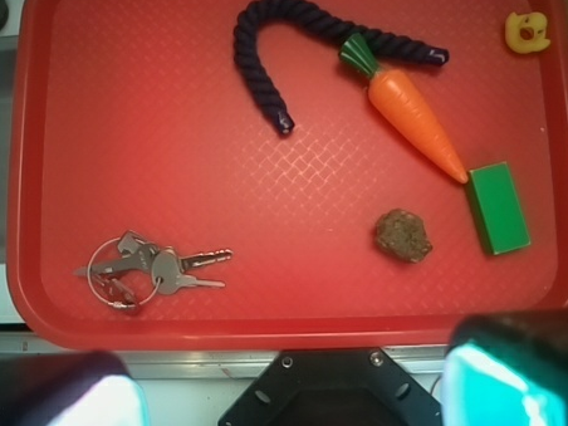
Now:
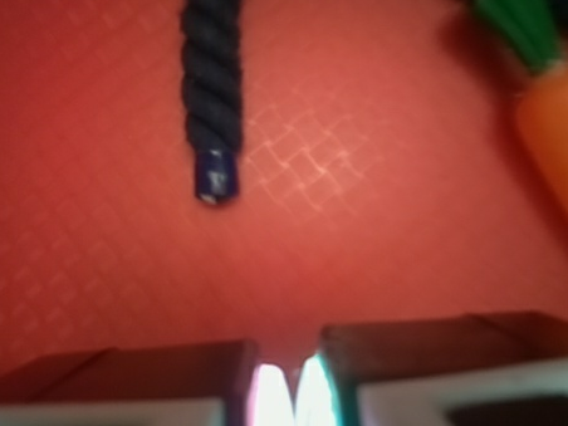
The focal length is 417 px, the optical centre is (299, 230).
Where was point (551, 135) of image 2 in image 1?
[383, 100]
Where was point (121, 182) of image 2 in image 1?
[217, 149]
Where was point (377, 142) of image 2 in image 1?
[319, 117]
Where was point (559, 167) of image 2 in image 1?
[390, 112]
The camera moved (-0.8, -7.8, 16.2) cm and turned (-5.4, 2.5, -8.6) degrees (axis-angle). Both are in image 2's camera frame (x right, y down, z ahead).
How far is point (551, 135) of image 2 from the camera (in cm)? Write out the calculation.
Match in image 1: (383, 100)
Lens distortion: too large to triangulate
Depth by eye ≈ 10.5 cm
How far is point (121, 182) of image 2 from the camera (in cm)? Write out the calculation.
Match in image 1: (217, 149)
Lens distortion: small
Without the rotation = (217, 149) rotated by (5.4, -2.5, 8.6) degrees = (212, 93)
Shift in x = 212 − 121 = 91 px
Pixels from centre = 212 − 299 = -87 px
Depth = (focal length × move right − pixels from centre × move ahead) / shift = (417 × (-0.8) − (-87) × 16.2) / 91 = (-333.6 − (-1409.4)) / 91 = 1075.8 / 91 = 11.8 cm
